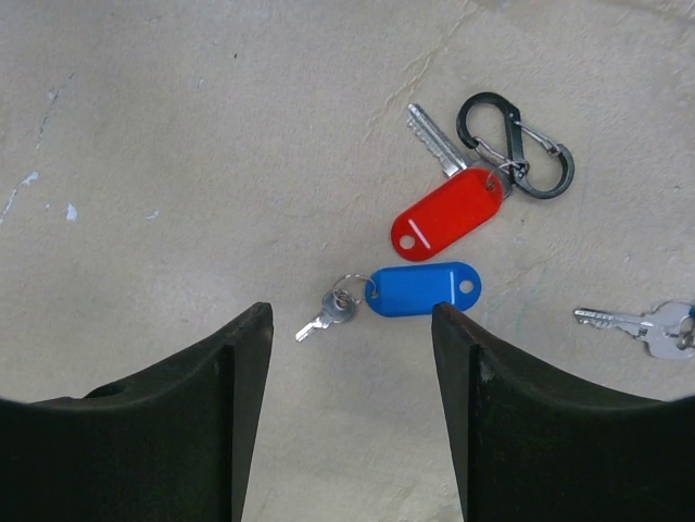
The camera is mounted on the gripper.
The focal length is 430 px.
- From this camera angle, which side of the black carabiner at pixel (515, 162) should you search to find the small silver key at pixel (667, 332): left or right?
= right
- Reading the image line by line, starting at the top like a page of text, which of the red-tagged key at pixel (469, 198) or the blue tag at pixel (408, 290) comes earlier?
= the red-tagged key
- If the image were mistakenly rotated a full 360 degrees, which side of centre would the black carabiner land on, left or right?
= right
- A vertical partition drawn in the image halfway between the blue tag at pixel (408, 290) and the small silver key at pixel (667, 332) splits the picture in two. Which part holds the blue tag at pixel (408, 290): right or left?
= left
- For the red-tagged key at pixel (469, 198) to come late in a sideways sweep across the picture, which side should the sweep start on, right or left?
= left
- With x increasing rightward, is the step dx from the image centre to the red-tagged key at pixel (469, 198) positive?
= yes
